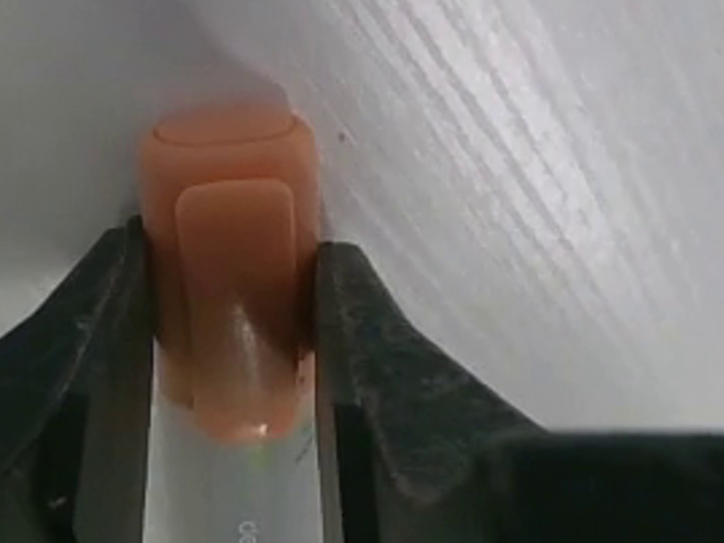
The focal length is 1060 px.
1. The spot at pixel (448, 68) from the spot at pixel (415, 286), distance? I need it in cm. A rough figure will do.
3 centimeters
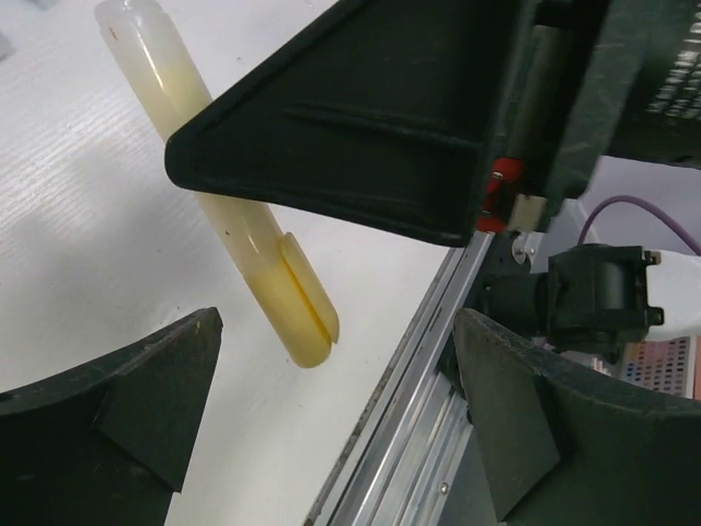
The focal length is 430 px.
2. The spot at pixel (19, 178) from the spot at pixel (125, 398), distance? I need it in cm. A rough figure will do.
17 centimeters
